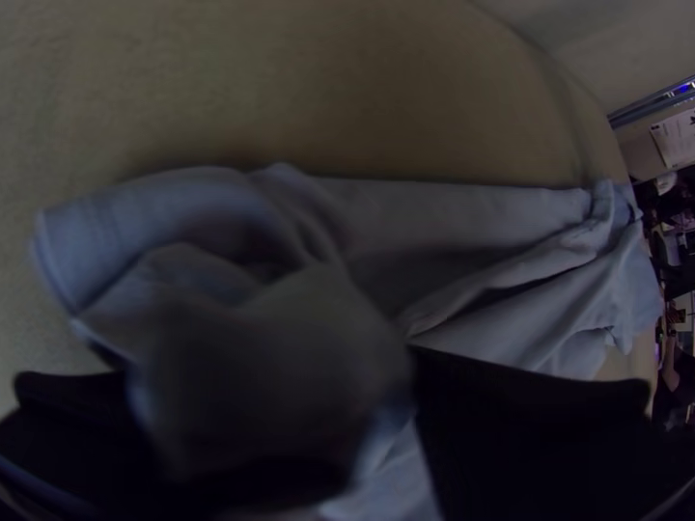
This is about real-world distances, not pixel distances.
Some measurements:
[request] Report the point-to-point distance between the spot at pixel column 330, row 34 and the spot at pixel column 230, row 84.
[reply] ~77 millimetres
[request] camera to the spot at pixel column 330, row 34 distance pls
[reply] That's 160 millimetres.
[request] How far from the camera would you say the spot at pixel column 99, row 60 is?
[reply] Somewhere near 94 millimetres.
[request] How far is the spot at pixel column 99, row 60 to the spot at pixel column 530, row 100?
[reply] Close to 359 millimetres.
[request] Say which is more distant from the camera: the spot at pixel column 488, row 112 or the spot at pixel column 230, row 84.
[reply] I'd go with the spot at pixel column 488, row 112.
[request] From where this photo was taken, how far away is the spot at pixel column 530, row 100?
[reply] Roughly 280 millimetres.
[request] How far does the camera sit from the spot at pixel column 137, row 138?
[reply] Close to 102 millimetres.
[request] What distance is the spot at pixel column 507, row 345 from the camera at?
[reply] It's about 143 millimetres away.
